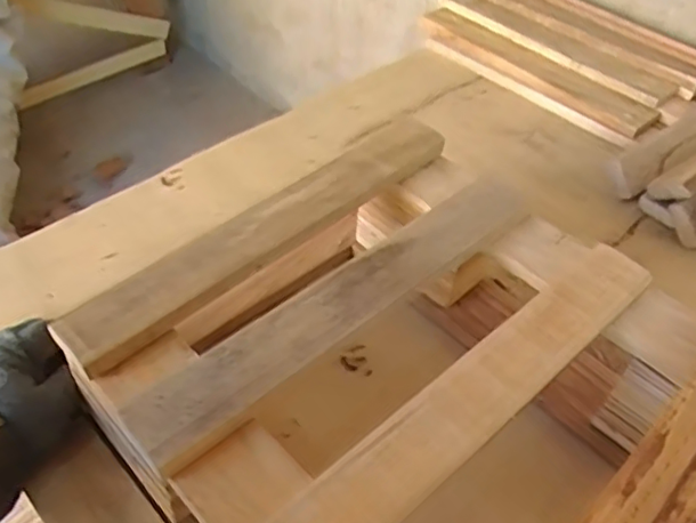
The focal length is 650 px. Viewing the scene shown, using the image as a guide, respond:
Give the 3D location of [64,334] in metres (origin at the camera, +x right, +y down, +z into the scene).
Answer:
(-0.184, 0.047, 0.423)

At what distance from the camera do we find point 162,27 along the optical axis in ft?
7.023

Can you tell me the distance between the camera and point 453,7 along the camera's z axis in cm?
100.9

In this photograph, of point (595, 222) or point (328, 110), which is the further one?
point (328, 110)

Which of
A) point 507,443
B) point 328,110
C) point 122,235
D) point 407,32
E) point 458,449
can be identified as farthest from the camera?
point 407,32

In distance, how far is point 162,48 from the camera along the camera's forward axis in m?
2.181

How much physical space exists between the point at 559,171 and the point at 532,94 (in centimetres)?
15.6

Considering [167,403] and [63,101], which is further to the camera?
[63,101]

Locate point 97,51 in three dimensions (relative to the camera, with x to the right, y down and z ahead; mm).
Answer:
(-783, -655, 2038)

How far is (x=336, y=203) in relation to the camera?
50.9 cm

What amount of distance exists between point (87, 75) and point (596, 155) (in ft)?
5.859

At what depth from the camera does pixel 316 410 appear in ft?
1.789

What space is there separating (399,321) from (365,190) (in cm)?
13.2

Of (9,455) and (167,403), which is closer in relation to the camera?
(167,403)

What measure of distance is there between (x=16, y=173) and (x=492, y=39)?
112.8cm

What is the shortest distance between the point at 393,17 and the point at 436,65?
61.3cm

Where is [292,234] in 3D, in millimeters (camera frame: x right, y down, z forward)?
(-41, -20, 484)

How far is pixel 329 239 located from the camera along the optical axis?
0.644 m

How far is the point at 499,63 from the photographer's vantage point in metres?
0.929

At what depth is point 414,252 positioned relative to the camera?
48.2cm

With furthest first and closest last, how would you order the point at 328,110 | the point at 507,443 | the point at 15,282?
the point at 328,110, the point at 15,282, the point at 507,443

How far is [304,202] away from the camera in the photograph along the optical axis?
0.505 metres

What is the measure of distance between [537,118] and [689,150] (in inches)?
7.25
